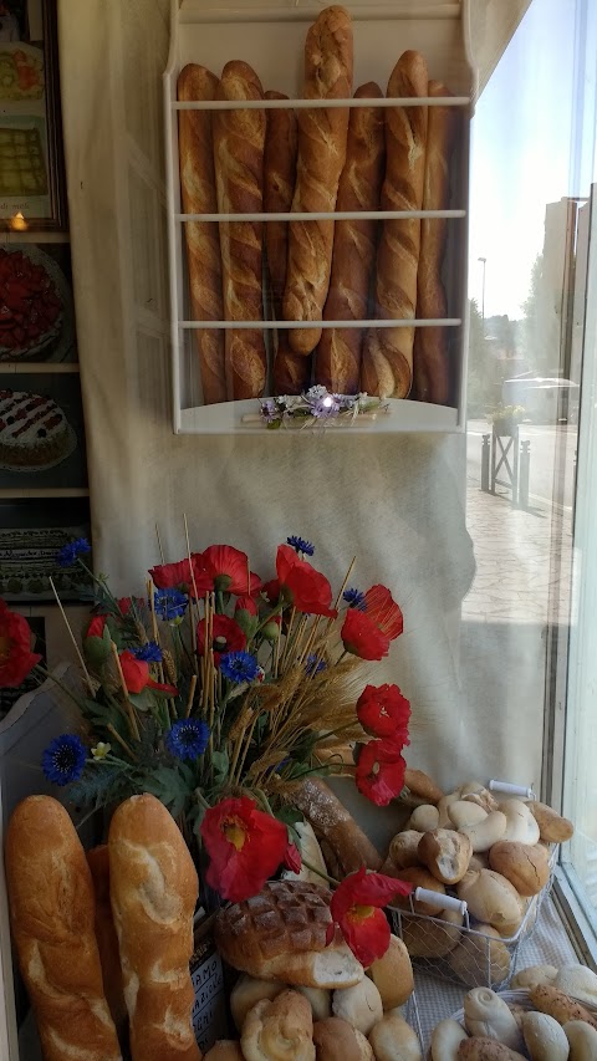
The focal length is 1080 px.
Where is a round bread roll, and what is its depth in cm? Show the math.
Location: (393, 974)
Opposite edges: (391, 1009), (394, 935)
Apparent size = sqrt((394 - 391)**2 + (1009 - 935)**2) = 74 px
Actual size ~ 10.4 cm
Distance from the camera = focal length * actual size / apparent size = 1080 * 10.4 / 74 = 151.8 cm
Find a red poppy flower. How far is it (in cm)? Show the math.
Location: (241, 847)
Opposite edges: (240, 901), (243, 796)
Apparent size = sqrt((243 - 240)**2 + (901 - 796)**2) = 105 px
Actual size ~ 13.3 cm
Distance from the camera = focal length * actual size / apparent size = 1080 * 13.3 / 105 = 136.8 cm
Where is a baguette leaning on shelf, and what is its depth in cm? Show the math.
Location: (398, 235)
Opposite edges: (386, 397), (413, 51)
Apparent size = sqrt((413 - 386)**2 + (397 - 51)**2) = 347 px
Actual size ~ 55.0 cm
Distance from the camera = focal length * actual size / apparent size = 1080 * 55.0 / 347 = 171.2 cm
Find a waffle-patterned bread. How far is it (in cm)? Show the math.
Location: (286, 937)
Opposite edges: (220, 912), (362, 968)
Apparent size = sqrt((362 - 220)**2 + (968 - 912)**2) = 153 px
Actual size ~ 20.7 cm
Distance from the camera = focal length * actual size / apparent size = 1080 * 20.7 / 153 = 146.1 cm
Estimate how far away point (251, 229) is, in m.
1.732
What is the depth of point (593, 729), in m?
1.887
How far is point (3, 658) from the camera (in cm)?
151.5
